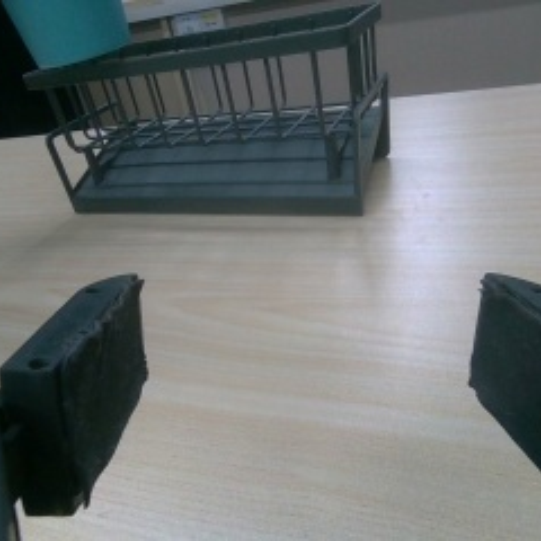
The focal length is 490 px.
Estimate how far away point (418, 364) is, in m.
0.19
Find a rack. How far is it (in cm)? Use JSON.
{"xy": [237, 136], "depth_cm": 35.1}
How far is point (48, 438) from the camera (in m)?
0.07
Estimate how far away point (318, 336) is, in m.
0.21
